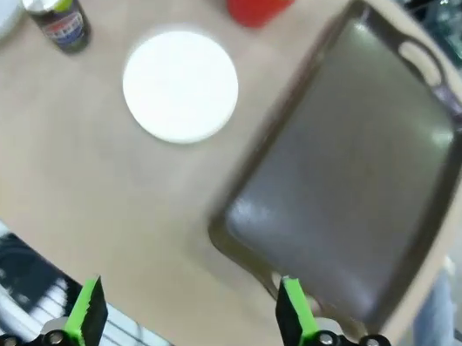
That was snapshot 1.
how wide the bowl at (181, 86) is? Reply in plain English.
Something like 11.7 cm.
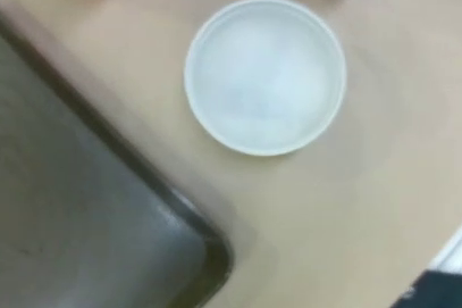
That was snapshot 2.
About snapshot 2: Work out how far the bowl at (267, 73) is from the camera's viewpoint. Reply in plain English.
Approximately 32.2 cm.
